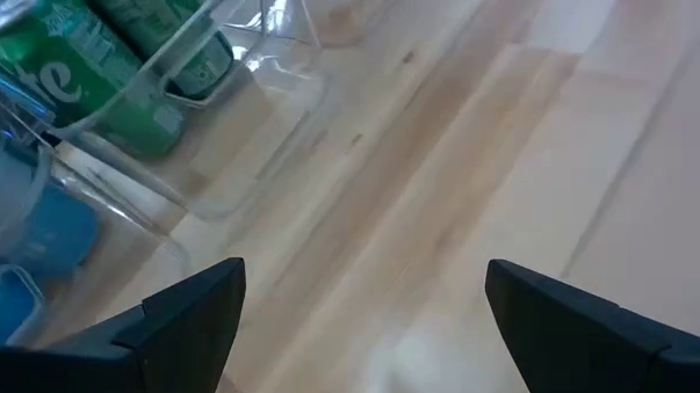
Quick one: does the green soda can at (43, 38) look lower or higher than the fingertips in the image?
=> Higher.
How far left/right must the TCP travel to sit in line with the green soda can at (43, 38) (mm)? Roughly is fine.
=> 179 mm to the left.
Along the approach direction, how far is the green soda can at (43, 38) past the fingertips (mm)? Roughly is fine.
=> ~141 mm.
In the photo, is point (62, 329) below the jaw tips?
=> Yes.
